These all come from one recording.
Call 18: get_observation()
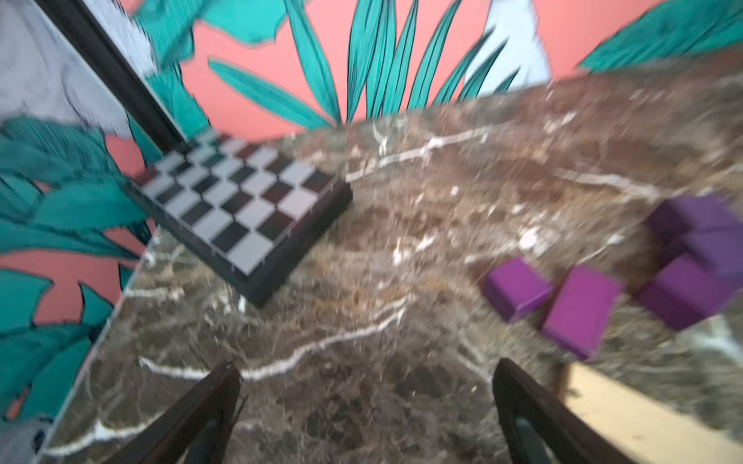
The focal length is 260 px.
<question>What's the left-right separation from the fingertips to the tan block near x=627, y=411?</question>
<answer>Right 0.142m</answer>
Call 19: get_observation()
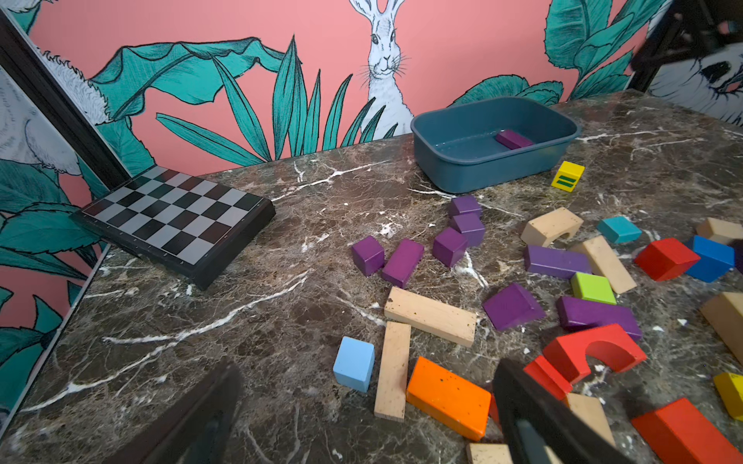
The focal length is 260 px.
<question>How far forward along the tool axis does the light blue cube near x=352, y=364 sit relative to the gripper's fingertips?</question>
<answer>About 0.085m</answer>
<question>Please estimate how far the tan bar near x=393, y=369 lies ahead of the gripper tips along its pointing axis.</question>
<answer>About 0.089m</answer>
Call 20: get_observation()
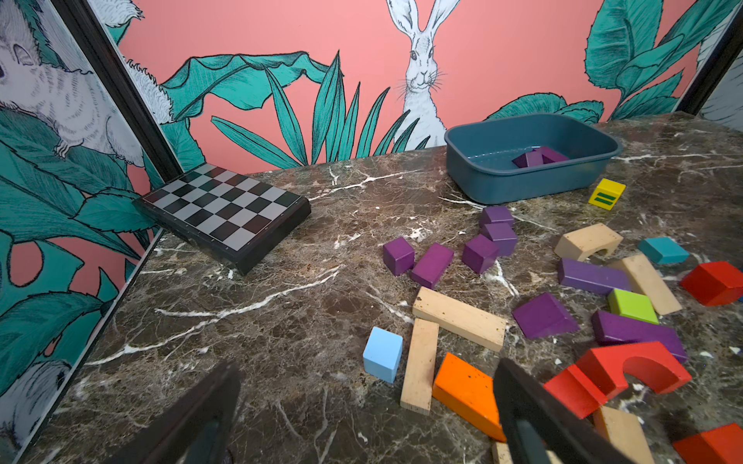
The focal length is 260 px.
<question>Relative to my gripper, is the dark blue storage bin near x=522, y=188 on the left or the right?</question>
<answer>Right</answer>
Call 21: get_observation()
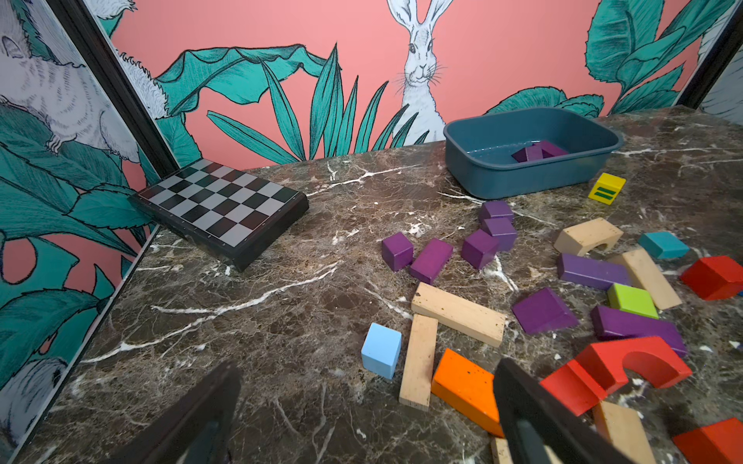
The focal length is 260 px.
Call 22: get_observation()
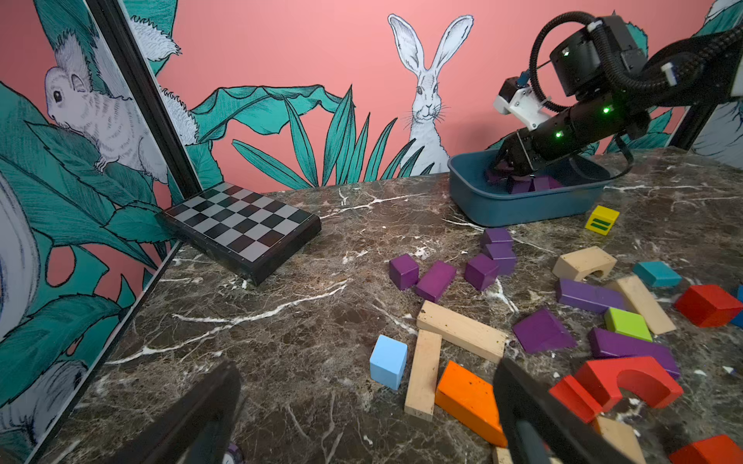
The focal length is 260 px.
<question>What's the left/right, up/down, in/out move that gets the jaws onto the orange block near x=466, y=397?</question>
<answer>Right 0.085m, down 0.129m, forward 0.069m</answer>
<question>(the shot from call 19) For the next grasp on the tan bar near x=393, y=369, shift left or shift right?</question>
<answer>Right</answer>
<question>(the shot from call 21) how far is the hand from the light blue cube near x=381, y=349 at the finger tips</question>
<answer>About 0.142m</answer>
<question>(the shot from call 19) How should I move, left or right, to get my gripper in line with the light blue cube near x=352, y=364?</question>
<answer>Left</answer>
